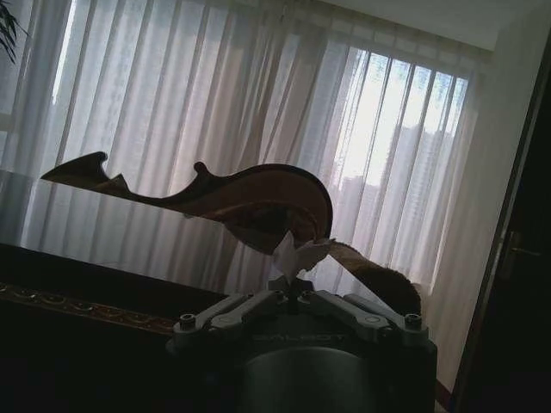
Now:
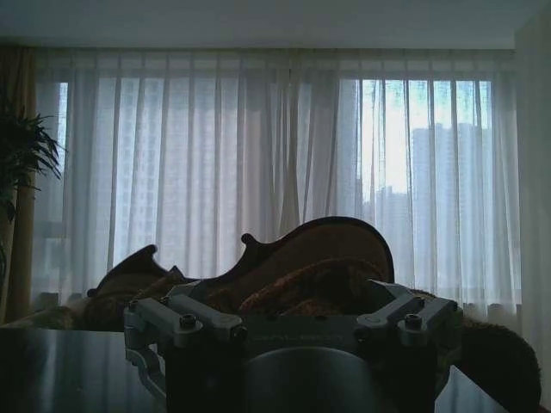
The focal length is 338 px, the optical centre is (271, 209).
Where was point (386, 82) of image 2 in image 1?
[373, 54]
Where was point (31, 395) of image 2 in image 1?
out of view
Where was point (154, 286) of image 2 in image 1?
[94, 188]
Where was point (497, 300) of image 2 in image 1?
[418, 281]
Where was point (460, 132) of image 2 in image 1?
[427, 120]
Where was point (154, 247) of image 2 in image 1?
[104, 155]
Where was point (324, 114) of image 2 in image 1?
[305, 69]
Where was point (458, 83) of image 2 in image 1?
[438, 73]
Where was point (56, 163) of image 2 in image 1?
[12, 44]
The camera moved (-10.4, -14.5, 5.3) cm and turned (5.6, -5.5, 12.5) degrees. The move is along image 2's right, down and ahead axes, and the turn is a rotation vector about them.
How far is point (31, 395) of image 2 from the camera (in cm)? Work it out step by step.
Match in image 1: out of view, so can't triangulate
Depth ≈ 42.1 cm
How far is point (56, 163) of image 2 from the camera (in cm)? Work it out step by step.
Match in image 1: (12, 44)
Lens distortion: small
With the camera's turn undone = (12, 44) rotated by (-5.6, 5.5, -12.5) degrees = (45, 142)
Shift in y = 142 - 163 = -21 px
Pixels from centre = 142 - 209 = -67 px
Depth = (focal length × move down - pixels from centre × move ahead) / shift = (338 × (-14.5) - (-67) × 5.3) / (-21) = (-4901 - (-355.1)) / (-21) = -4545.9 / (-21) = 216.5 cm
